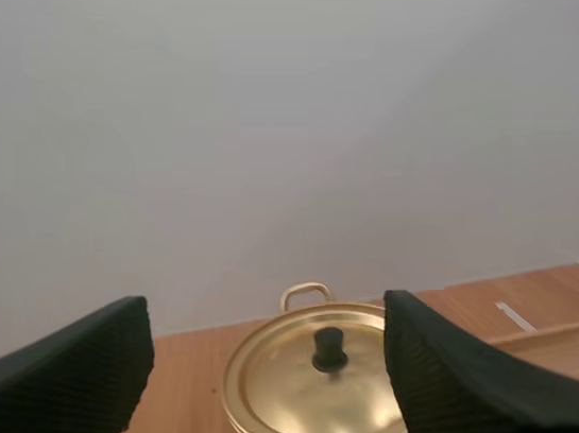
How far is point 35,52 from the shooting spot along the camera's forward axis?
412 millimetres

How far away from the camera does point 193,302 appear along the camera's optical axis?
511 mm

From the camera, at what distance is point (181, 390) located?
42.3cm

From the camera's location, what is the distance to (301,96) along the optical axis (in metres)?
0.451

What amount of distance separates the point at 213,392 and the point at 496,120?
1.449ft

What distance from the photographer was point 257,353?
349 mm

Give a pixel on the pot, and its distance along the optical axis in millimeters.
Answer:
(320, 386), 295 millimeters

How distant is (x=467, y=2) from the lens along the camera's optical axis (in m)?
0.436

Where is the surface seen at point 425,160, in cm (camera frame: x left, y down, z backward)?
(-16.4, -6.7, -49.0)

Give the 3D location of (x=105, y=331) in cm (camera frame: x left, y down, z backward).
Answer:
(4.3, 2.7, -9.9)

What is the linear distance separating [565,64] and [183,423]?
1.869ft

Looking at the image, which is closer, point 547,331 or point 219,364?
point 547,331

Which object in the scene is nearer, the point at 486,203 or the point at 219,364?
the point at 219,364

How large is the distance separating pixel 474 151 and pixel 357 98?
162 mm

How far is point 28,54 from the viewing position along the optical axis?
1.352 ft

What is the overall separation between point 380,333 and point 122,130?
0.330m

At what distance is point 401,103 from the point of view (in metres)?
0.465

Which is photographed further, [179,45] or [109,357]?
[179,45]
